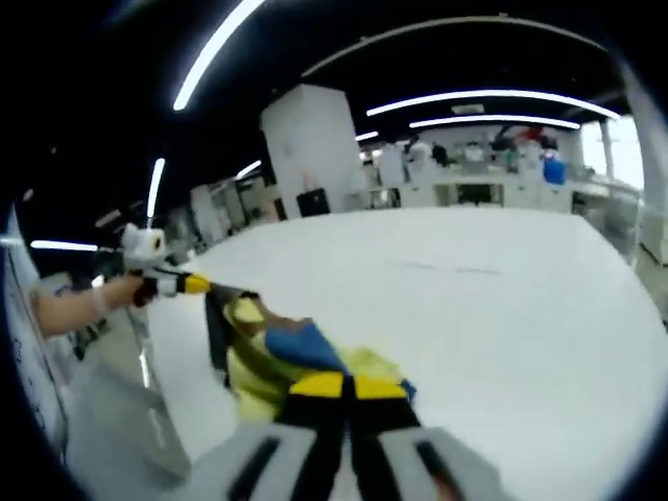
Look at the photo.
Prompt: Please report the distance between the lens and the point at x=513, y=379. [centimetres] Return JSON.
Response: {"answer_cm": 17.9}

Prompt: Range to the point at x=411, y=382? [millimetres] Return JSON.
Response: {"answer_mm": 233}

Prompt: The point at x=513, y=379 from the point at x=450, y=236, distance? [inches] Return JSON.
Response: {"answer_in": 20.3}

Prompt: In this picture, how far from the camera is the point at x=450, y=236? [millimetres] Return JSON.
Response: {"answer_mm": 619}

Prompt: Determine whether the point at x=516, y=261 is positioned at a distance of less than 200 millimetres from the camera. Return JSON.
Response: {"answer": false}

